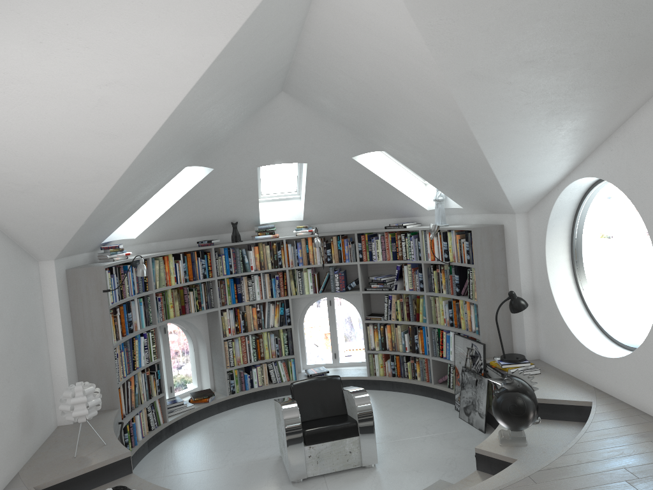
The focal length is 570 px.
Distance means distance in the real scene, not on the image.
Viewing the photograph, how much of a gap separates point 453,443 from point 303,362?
2.83 m

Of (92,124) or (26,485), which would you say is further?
(26,485)

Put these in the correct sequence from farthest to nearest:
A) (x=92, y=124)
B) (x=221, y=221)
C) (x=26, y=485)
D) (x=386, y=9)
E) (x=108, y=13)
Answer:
(x=221, y=221)
(x=26, y=485)
(x=92, y=124)
(x=386, y=9)
(x=108, y=13)

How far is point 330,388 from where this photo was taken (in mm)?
5603

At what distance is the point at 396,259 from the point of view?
23.0 feet

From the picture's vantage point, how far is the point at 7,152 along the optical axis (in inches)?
130

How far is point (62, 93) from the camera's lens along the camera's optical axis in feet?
9.44

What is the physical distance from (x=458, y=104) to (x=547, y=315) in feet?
9.22

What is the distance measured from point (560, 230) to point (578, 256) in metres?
15.4

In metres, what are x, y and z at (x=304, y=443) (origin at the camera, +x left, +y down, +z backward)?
(0.20, 1.93, -5.07)

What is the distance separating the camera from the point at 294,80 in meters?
4.87

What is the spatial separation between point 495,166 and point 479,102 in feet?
3.45

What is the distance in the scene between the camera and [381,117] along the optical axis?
4653 mm

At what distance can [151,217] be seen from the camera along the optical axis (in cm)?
627

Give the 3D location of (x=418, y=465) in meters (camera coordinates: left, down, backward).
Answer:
(-0.83, 2.16, -5.14)

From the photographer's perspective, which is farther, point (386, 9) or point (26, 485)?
point (26, 485)

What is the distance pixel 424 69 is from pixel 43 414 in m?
4.10

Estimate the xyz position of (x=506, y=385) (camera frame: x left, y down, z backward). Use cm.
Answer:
(-134, 117, -421)

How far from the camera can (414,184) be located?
6.72m

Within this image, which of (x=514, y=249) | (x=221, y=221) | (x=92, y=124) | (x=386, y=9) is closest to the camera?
(x=386, y=9)

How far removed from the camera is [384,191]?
6717mm

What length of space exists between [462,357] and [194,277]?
324cm

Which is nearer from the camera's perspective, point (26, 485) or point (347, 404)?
point (26, 485)
